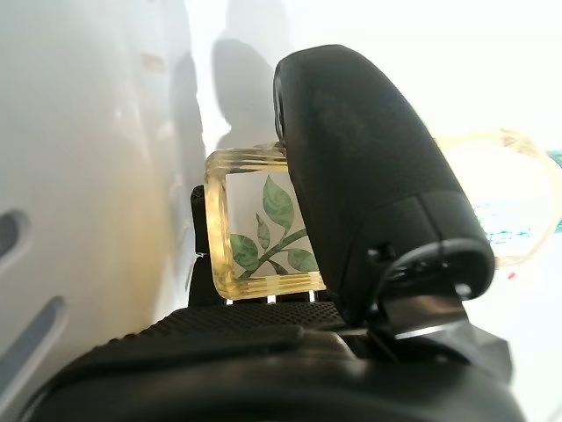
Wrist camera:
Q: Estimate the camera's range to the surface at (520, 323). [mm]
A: 251 mm
